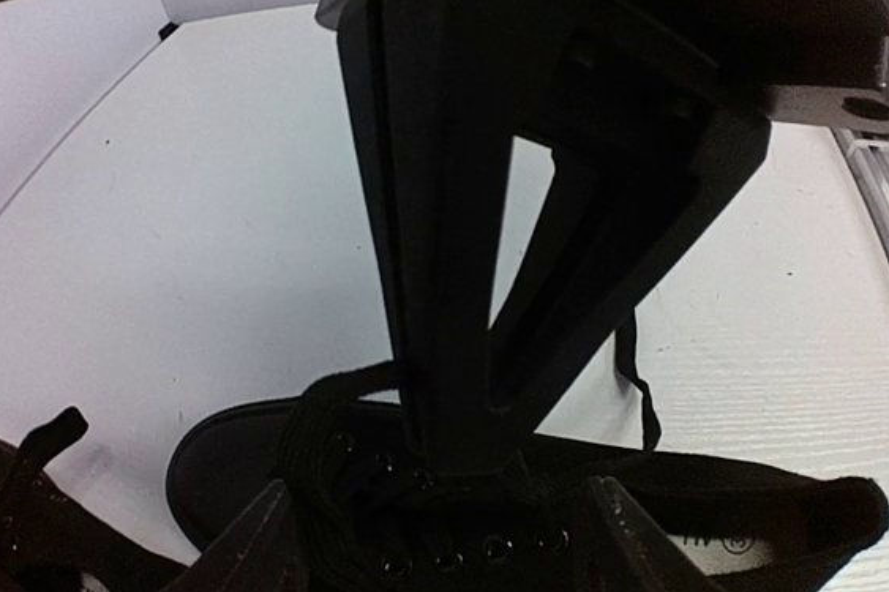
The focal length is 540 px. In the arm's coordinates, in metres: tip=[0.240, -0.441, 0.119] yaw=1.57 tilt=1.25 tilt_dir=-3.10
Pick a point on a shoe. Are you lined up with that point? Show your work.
Shoe: at (401, 540)
Where the gripper would land if lowered straight down: (450, 502)
Gap right in the image ~ -0.024 m
Gap up in the image ~ 0.008 m (as if seen from straight overhead; perspective puts the point's pixel below the landing spot)
Image right, in the arm's axes = (cos(yaw), sin(yaw)) = (cos(1.57), sin(1.57)) = (0.001, 1.000)
Image up, in the arm's axes = (-sin(yaw), cos(yaw)) = (-1.000, 0.001)
Move = gap right * image right + gap up * image up = -0.024 * (0.001, 1.000) + 0.008 * (-1.000, 0.001) = (-0.008, -0.024) m
Target = tip + move = (0.240, -0.441) + (-0.008, -0.024) = (0.232, -0.465) m
Distance to move = sqrt((-0.008)**2 + (-0.024)**2) = 0.025 m
Lined up (within 0.02 m)? 0.025 >= 0.02, so no
